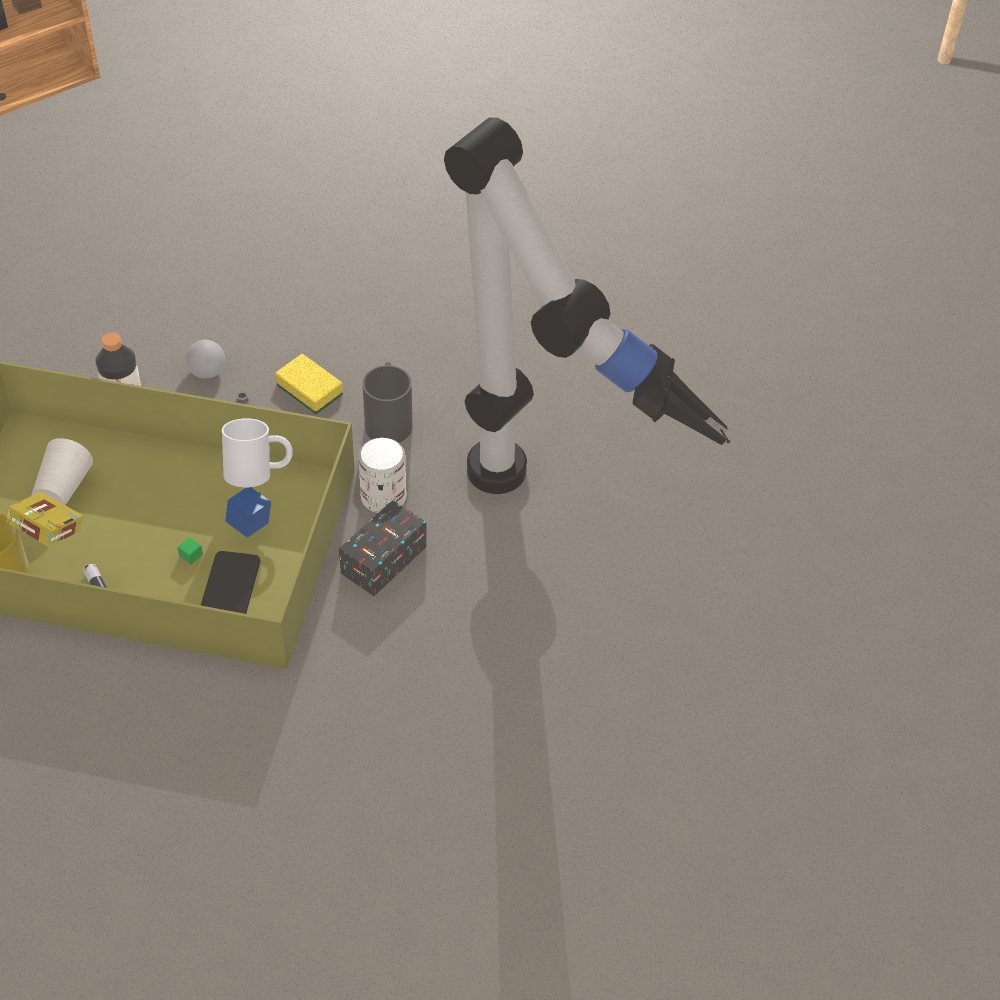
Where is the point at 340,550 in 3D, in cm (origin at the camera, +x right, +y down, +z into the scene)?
(-24.6, 7.8, 268.8)

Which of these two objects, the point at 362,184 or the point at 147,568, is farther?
the point at 362,184

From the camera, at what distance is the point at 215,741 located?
254.2cm

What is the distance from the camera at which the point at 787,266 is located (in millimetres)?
3208

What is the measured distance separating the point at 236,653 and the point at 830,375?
115.0 cm

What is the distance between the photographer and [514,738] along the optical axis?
255.7 centimetres

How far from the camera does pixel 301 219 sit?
10.684 ft

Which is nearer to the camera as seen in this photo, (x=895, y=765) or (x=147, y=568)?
(x=895, y=765)

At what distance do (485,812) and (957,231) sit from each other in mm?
1526

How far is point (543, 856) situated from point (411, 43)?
1.874 metres

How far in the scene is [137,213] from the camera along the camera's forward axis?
128.18 inches

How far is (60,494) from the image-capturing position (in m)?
2.752

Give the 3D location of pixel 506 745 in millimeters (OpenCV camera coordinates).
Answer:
(10, 360, 2549)

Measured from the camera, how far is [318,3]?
368.4 cm

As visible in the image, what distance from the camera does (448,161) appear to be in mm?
2383

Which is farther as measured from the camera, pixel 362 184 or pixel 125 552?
pixel 362 184

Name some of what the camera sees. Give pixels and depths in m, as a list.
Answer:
- sponge (309, 383): 2.951 m
- cube (248, 511): 2.706 m

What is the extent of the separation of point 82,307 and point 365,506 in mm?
691
